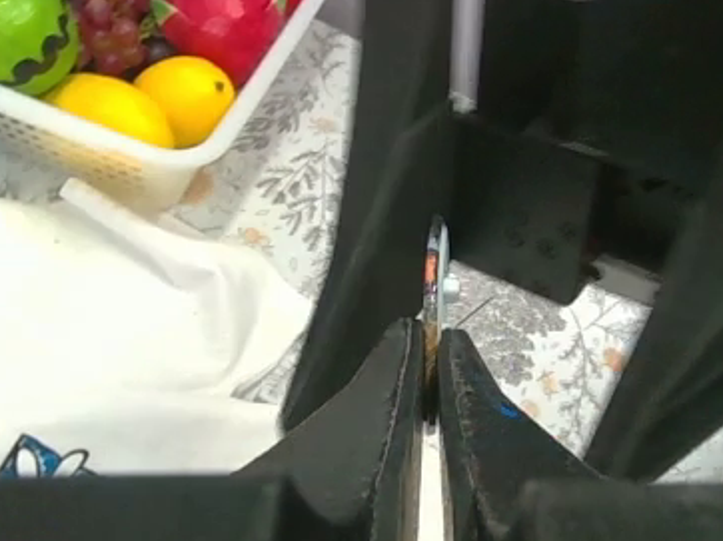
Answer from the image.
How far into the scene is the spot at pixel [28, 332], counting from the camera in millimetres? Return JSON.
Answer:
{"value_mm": 512}
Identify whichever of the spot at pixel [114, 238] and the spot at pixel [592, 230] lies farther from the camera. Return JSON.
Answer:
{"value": "spot at pixel [114, 238]"}
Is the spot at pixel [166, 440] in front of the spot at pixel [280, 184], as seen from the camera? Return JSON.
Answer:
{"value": true}
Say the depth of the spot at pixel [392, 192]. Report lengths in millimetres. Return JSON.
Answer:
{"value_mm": 176}
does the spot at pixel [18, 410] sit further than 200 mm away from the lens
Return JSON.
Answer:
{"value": true}
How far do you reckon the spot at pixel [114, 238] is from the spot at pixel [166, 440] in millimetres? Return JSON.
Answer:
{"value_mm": 151}
